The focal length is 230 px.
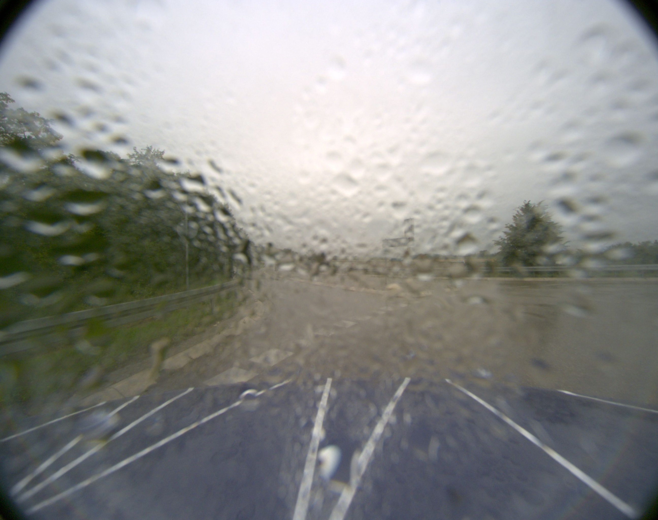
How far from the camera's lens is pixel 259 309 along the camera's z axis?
826 centimetres

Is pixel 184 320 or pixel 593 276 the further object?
pixel 593 276

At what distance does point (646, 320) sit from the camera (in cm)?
587

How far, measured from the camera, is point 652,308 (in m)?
7.12

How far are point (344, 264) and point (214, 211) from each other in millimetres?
22645

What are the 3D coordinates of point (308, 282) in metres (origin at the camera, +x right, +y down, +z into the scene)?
(-1.67, 1.51, 17.70)

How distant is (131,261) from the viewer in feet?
40.9

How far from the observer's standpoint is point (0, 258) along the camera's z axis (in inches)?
321

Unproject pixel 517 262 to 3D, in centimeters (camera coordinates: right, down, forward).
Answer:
(1600, 3, 1974)

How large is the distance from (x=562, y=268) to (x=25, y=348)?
73.1 feet

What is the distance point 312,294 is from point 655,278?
20.8 meters

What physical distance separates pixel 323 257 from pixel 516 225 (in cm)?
2570

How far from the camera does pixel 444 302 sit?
8.92 m

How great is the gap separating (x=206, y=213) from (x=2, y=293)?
981 inches

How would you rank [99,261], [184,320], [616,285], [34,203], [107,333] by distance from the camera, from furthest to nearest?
[616,285] → [99,261] → [34,203] → [184,320] → [107,333]

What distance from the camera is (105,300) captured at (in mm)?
8374

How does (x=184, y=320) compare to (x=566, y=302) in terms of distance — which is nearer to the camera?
(x=184, y=320)

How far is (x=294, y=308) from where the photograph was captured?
8.48m

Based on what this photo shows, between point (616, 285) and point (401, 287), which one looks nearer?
point (401, 287)

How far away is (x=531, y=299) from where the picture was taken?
893 centimetres

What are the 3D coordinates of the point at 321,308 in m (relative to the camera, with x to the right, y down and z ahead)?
(-0.30, 1.64, 8.18)

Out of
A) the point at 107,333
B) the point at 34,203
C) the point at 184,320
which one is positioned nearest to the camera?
the point at 107,333

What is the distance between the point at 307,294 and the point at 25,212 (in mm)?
10459
